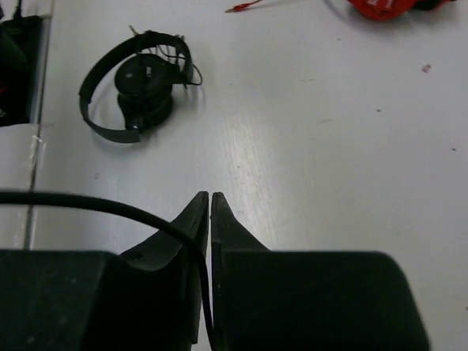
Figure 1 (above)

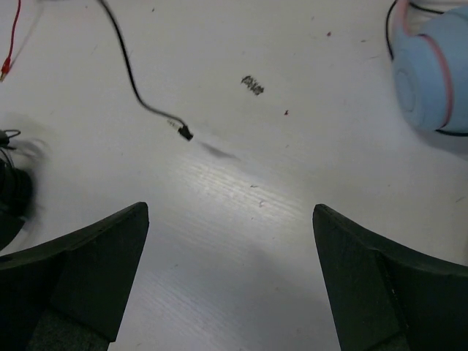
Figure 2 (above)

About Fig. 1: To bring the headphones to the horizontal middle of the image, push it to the right.
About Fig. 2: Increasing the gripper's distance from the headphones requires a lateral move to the left.
